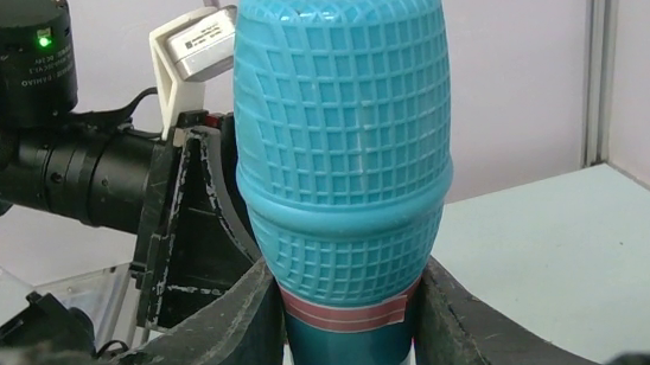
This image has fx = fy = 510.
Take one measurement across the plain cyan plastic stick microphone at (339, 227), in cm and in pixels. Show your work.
Physical size ~ 3.7 cm
Edges: (254, 229), (438, 226)
Size in pixels = sqrt((438 - 254)**2 + (229 - 226)**2) = 184 px
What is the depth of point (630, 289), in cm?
55.9
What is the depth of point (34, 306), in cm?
45.2
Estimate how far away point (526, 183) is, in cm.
87.6
